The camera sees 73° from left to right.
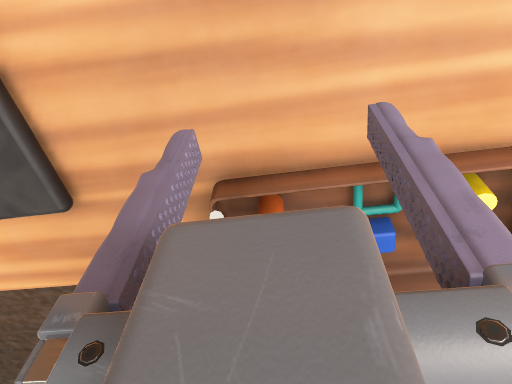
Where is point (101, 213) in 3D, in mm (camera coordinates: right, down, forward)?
(-148, 21, 330)

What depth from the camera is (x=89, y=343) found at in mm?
64

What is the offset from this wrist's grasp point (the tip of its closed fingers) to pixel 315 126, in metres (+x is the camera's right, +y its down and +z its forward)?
(0.034, -0.022, 0.101)

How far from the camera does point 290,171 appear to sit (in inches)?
11.52

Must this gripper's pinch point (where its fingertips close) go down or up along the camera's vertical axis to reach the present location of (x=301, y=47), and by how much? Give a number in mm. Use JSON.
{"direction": "up", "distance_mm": 69}

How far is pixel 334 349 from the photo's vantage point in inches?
1.29

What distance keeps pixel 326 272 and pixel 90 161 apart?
0.30 metres

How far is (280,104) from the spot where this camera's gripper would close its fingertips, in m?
0.10

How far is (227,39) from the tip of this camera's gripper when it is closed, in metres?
0.10

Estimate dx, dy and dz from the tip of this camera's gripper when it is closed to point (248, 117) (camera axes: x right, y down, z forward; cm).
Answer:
(-1.7, -2.9, 9.9)

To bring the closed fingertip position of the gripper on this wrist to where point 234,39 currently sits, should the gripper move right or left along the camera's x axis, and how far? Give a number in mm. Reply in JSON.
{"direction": "left", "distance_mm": 26}

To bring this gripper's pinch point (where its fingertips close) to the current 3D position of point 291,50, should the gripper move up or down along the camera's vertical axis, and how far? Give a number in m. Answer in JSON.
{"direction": "up", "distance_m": 0.068}

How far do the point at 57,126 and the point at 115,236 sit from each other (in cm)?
21.7

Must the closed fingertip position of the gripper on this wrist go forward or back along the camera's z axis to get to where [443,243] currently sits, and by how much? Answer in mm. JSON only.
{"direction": "back", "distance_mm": 79}

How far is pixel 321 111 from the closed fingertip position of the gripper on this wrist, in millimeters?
106

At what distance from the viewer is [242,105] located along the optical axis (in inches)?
10.23

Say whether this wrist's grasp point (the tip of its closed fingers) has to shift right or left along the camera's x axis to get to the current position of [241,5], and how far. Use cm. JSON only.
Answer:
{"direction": "left", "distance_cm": 2.1}

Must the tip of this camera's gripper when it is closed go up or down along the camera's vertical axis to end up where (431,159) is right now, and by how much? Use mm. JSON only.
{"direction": "down", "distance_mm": 18}

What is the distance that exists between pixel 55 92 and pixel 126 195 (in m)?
0.10

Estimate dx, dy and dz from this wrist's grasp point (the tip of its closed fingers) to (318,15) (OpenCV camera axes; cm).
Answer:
(2.9, -8.5, 5.6)
